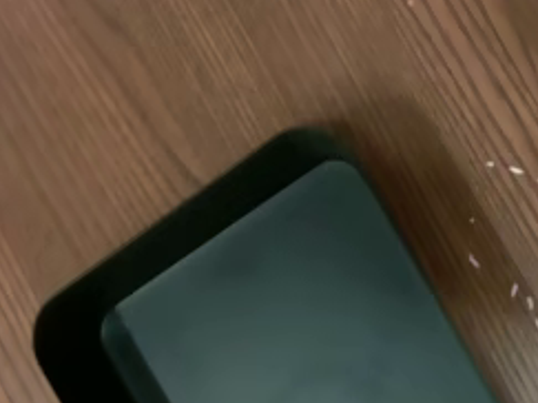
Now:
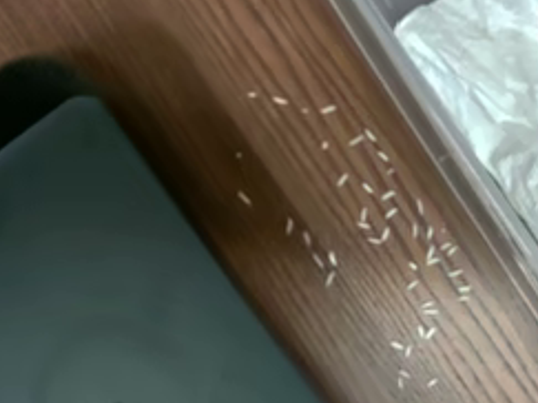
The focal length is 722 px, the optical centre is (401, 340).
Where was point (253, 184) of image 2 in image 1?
[483, 248]
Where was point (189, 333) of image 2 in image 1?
[408, 385]
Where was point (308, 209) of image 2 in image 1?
[534, 274]
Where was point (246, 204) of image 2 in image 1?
[475, 267]
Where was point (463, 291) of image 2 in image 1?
out of view
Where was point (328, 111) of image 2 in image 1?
out of view
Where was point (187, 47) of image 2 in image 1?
[433, 120]
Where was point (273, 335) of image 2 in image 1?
[488, 395]
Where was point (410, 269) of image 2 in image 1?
out of view
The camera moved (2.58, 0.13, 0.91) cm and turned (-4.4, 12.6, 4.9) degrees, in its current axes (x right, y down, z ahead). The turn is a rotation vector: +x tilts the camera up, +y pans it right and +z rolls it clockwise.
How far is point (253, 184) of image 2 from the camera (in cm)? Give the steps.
In image 1: (483, 248)
Lens distortion: small
With the camera's turn undone = (483, 248) rotated by (4.4, -12.6, -4.9) degrees = (313, 191)
Parallax in x = 313 − 253 = 60 px
Pixels from centre = 313 − 401 = -88 px
Depth = (focal length × move right − pixels from centre × move ahead) / parallax = (722 × 2.58 − (-88) × 0.91) / 60 = (1862.76 − (-80.08)) / 60 = 1942.84 / 60 = 32.4 cm
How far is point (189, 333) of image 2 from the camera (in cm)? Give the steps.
In image 1: (408, 385)
Lens distortion: small
With the camera's turn undone = (408, 385) rotated by (4.4, -12.6, -4.9) degrees = (249, 336)
Parallax in x = 249 − 189 = 60 px
Pixels from centre = 249 − 401 = -152 px
Depth = (focal length × move right − pixels from centre × move ahead) / parallax = (722 × 2.58 − (-152) × 0.91) / 60 = (1862.76 − (-138.32)) / 60 = 2001.08 / 60 = 33.4 cm
